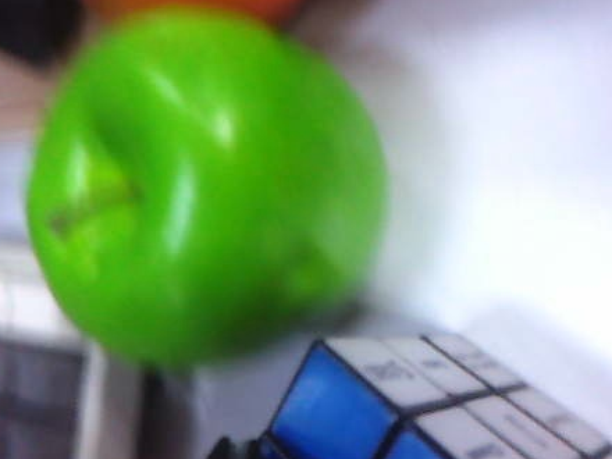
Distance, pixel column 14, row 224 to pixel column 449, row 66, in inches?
roughly 6.9 in
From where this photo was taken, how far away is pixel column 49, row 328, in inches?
roughly 6.3 in
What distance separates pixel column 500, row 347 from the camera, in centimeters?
roughly 12.9 cm
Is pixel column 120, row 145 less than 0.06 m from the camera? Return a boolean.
false
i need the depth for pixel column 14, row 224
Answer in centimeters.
roughly 23.7 cm
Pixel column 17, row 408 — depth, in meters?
roughly 0.164 m
